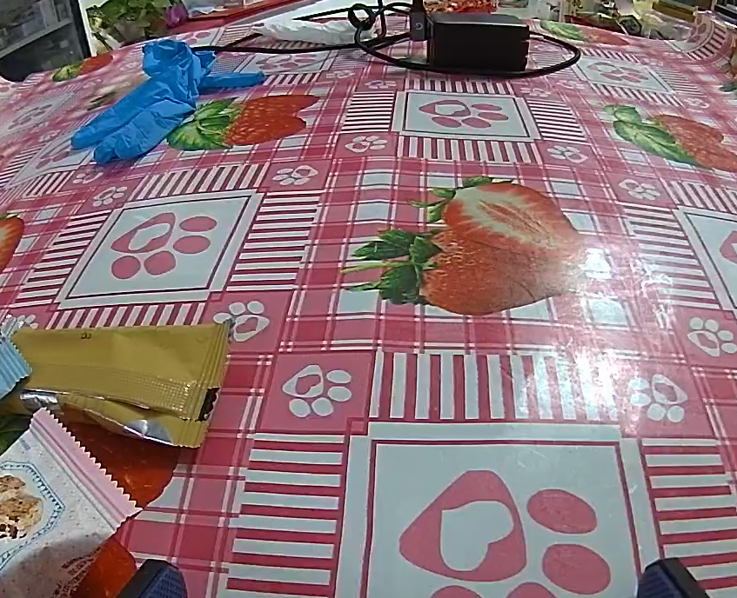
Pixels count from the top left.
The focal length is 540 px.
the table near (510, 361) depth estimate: 15 cm
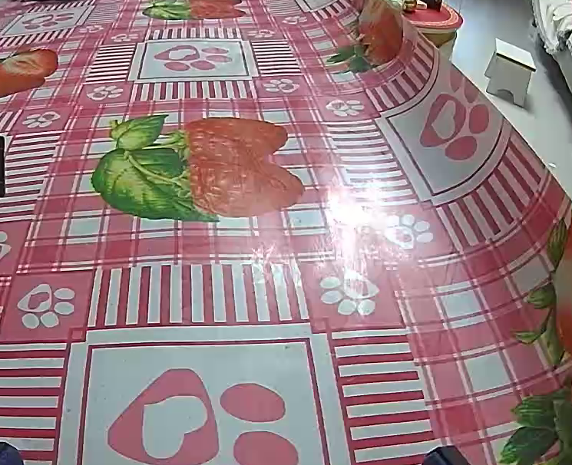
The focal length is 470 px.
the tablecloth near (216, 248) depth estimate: 16 cm
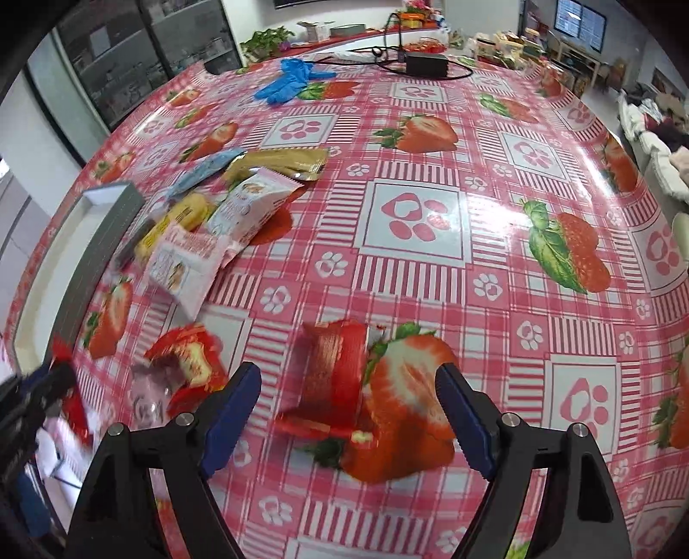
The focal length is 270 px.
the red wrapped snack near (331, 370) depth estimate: 13 cm
